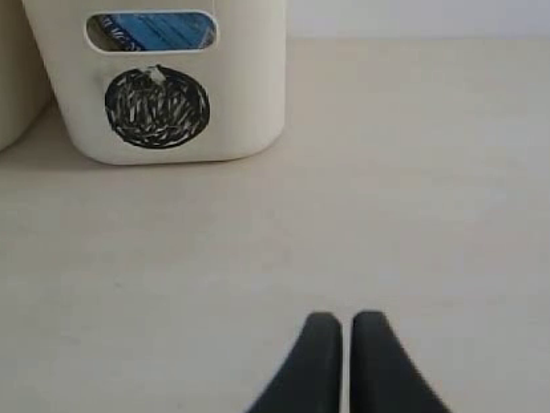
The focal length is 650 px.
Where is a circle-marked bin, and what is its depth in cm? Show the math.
Pixel: (214, 100)
Opposite edges: (32, 27), (284, 27)
Size in pixels = 284 - 32 = 252 px
Real size ≈ 15.7 cm
Depth = focal length × real size / size in pixels = 650 × 15.7 / 252 = 40.5 cm
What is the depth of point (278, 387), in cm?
8.8
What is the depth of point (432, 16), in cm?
65.1
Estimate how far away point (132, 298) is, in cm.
36.6
